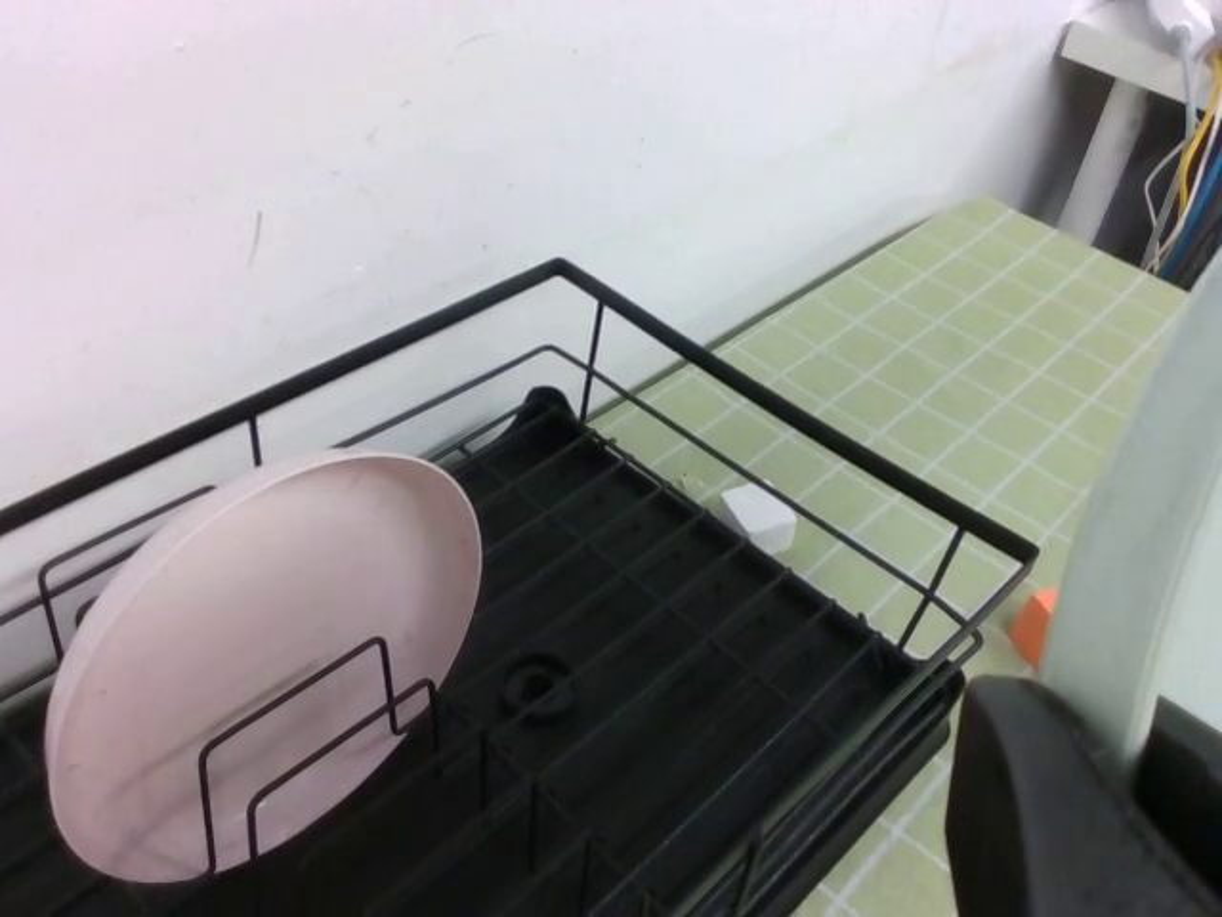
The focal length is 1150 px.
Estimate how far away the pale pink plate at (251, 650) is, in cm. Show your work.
Physical size ≈ 18.9 cm
Edge pixels: (65, 840), (449, 478)
Size in the image = √((449 - 65)² + (840 - 478)²) = 528 px
Depth = focal length · physical size / size in the image = 1150 · 18.9 / 528 = 41.2 cm
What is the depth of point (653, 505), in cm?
70.2
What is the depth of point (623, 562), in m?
0.673
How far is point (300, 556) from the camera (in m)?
0.444
